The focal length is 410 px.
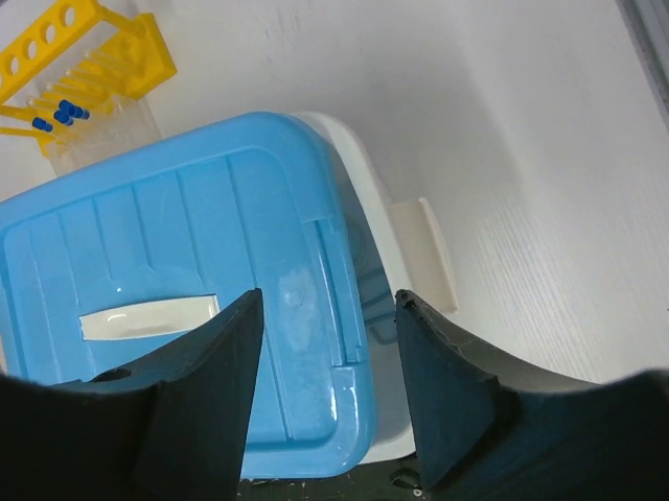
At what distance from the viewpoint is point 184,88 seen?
48.2 centimetres

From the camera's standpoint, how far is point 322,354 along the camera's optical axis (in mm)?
248

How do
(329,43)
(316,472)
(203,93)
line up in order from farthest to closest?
1. (203,93)
2. (329,43)
3. (316,472)

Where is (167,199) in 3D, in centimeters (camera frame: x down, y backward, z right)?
(-3.6, -28.2, -11.6)

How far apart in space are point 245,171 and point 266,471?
0.197 metres

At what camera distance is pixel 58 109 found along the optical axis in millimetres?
466

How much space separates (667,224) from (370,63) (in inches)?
12.10

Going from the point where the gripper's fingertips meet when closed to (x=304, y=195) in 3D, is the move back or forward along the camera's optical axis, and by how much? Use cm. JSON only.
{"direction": "forward", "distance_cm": 8.8}

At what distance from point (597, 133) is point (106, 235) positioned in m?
0.419

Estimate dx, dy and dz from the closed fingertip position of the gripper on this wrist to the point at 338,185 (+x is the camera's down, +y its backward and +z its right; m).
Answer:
(-0.058, -0.101, 0.004)

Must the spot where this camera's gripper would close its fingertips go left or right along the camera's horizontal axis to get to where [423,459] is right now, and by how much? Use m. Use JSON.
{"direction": "right", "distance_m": 0.025}

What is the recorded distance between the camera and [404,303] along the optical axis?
0.429 feet

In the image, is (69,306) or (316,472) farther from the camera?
(69,306)

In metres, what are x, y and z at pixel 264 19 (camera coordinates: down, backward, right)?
(-0.253, -0.440, -0.075)

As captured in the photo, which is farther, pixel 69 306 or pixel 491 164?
pixel 491 164

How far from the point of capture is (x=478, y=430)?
6.6cm

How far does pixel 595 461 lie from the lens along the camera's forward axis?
0.141ft

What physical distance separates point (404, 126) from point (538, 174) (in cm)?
13.5

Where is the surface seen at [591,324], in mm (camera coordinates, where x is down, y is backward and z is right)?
(67, -375, 238)

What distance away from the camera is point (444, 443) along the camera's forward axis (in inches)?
3.36

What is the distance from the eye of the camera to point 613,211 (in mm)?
359

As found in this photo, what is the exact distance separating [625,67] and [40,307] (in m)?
0.540

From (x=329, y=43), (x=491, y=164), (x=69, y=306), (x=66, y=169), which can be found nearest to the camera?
(x=69, y=306)

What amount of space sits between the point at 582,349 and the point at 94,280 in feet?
1.422

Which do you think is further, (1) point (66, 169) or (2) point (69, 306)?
(1) point (66, 169)

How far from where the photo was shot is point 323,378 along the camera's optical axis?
250 millimetres

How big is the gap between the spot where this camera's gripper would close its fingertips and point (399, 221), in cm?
13.0
